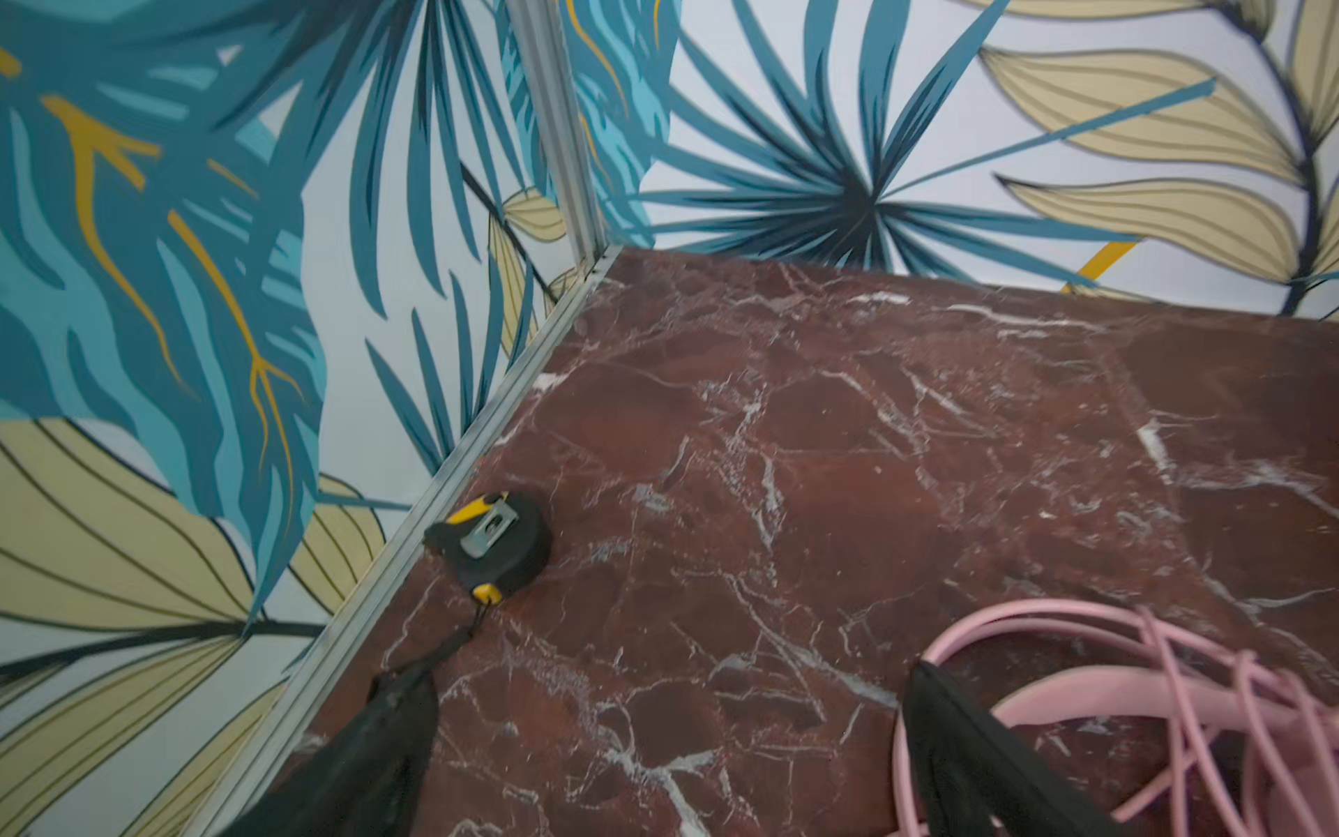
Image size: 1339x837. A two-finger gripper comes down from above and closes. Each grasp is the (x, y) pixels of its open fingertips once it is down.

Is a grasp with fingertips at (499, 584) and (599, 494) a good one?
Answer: No

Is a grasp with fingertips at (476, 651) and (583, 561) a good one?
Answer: No

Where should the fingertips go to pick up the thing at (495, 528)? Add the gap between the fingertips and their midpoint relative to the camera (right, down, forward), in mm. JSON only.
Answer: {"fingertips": [[446, 595], [552, 504]], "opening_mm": 83, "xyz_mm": [-111, 81, 313]}

